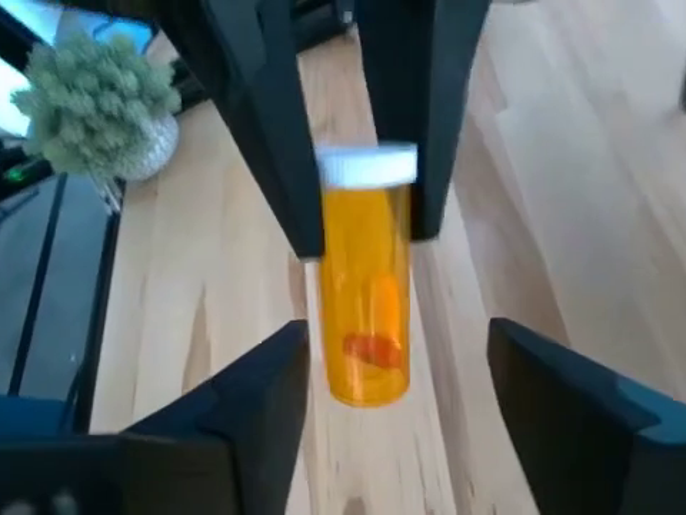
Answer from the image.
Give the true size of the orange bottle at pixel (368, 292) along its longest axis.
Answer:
5.6 centimeters.
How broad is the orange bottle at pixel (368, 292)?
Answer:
1.9 centimeters.
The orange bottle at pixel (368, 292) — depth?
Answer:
9.6 centimeters.
